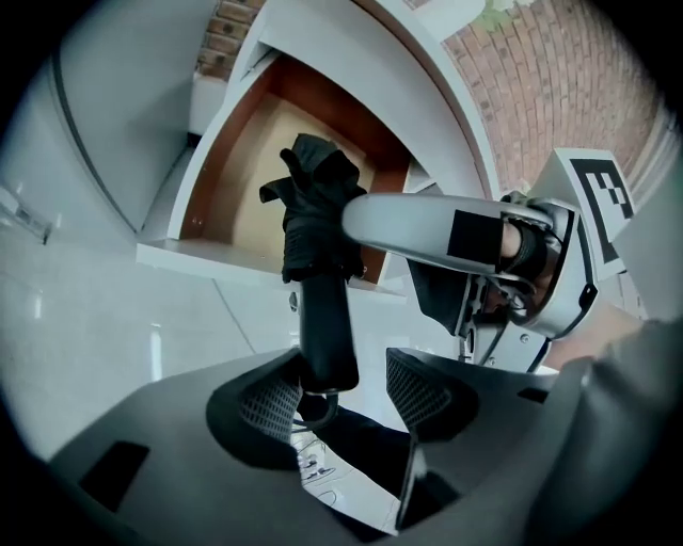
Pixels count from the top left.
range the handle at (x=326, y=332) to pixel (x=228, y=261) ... 9.0 centimetres
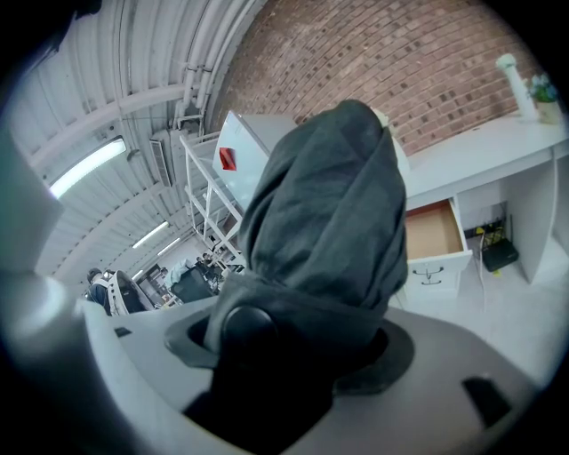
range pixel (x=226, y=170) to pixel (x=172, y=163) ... 179.2 centimetres
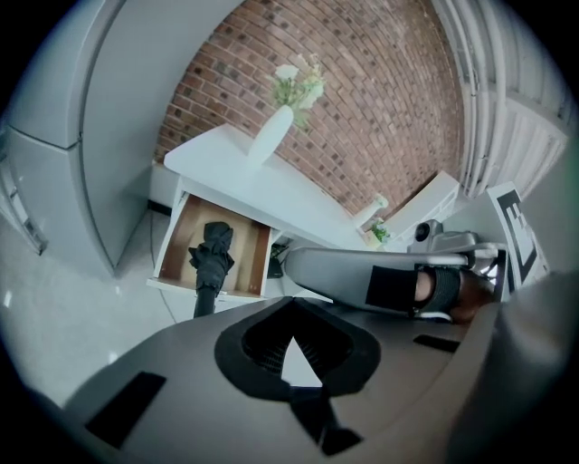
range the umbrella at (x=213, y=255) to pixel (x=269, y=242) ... 20.6 centimetres
